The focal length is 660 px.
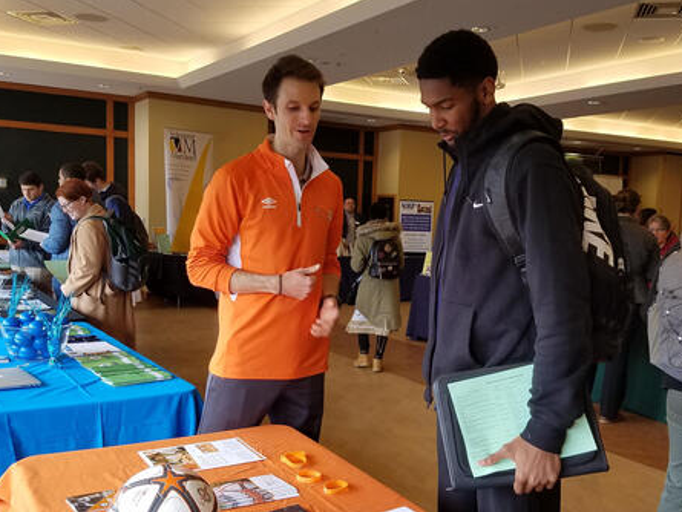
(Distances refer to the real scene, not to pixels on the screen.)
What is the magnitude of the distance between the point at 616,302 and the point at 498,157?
1.13 feet

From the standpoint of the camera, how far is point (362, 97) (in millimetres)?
10033

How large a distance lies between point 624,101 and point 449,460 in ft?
26.1

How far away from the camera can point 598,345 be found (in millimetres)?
1177

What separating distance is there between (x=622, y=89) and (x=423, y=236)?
4.68 meters

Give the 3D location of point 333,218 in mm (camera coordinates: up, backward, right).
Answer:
(118, -2074, -23)

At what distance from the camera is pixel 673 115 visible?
10.7m

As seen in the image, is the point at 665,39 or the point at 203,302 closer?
the point at 665,39

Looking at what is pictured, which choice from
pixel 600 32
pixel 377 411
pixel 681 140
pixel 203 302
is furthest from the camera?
pixel 681 140

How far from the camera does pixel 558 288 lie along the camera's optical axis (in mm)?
1080

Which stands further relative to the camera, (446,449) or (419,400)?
(419,400)

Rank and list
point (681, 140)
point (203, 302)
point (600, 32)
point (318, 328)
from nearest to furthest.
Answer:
1. point (318, 328)
2. point (600, 32)
3. point (203, 302)
4. point (681, 140)

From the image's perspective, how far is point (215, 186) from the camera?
6.10 ft

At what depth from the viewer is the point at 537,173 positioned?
1120 millimetres

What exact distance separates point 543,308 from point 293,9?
5916mm

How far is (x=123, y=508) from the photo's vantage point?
33.5 inches

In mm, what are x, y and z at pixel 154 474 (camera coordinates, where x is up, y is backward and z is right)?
(-281, -864, -239)

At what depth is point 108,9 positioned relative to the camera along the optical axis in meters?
6.57

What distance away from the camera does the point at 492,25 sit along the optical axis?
508cm

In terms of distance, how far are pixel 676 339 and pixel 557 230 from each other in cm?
119

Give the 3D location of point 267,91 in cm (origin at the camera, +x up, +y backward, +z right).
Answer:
(47, -190, -21)

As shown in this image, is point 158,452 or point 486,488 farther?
point 158,452

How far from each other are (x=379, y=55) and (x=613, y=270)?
18.0 feet
